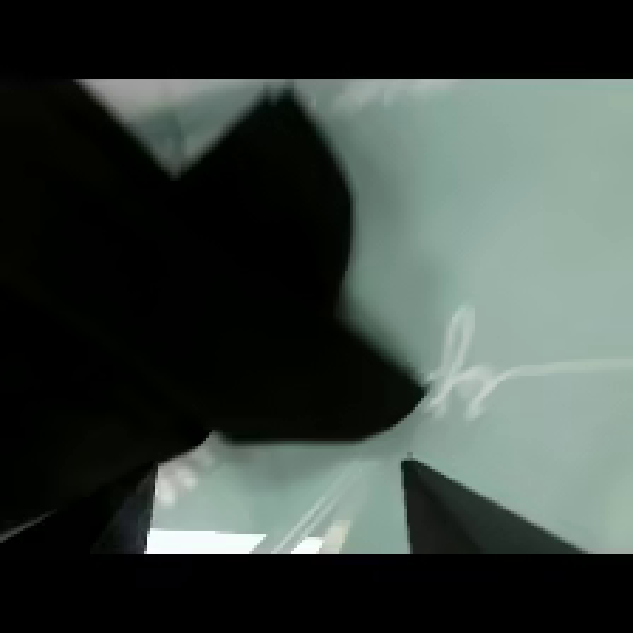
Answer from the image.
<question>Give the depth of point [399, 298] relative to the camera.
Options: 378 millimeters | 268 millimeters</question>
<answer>268 millimeters</answer>
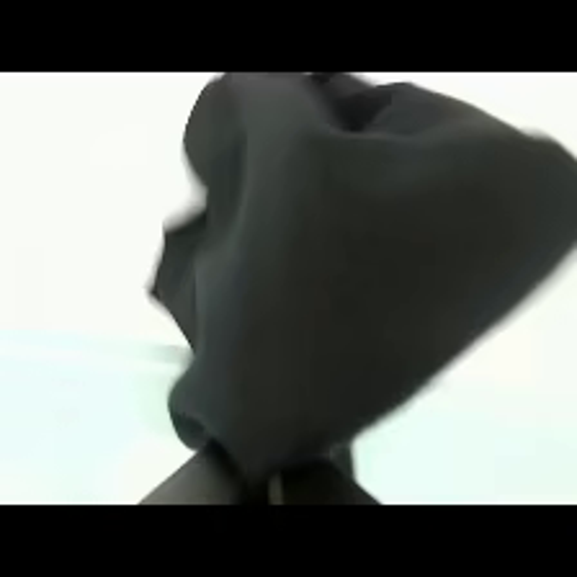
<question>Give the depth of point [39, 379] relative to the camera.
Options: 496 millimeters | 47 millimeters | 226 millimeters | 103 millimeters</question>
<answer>496 millimeters</answer>
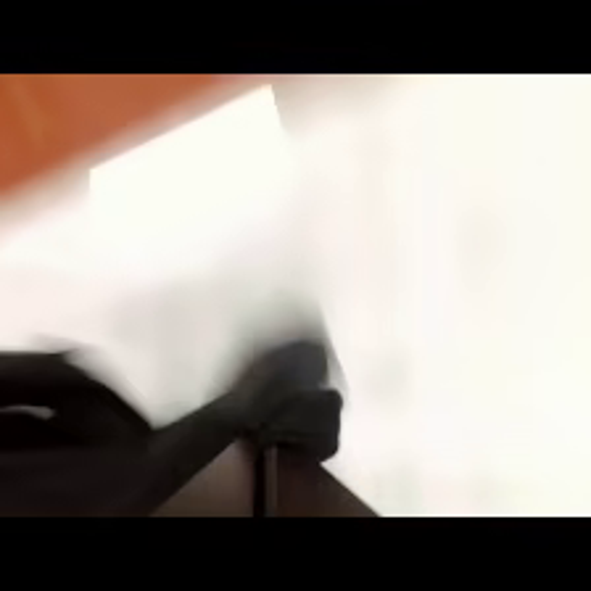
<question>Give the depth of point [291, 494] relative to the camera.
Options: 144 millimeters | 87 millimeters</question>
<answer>144 millimeters</answer>
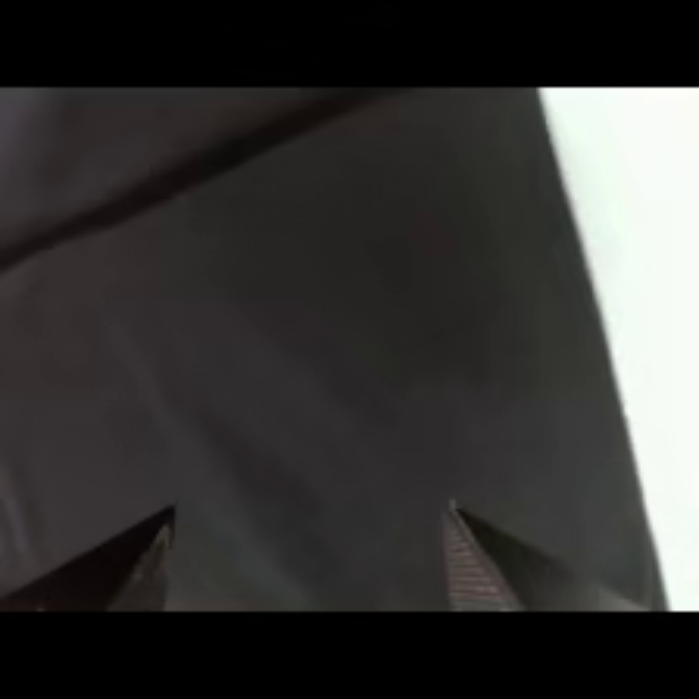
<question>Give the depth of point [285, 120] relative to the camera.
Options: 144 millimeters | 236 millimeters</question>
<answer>236 millimeters</answer>
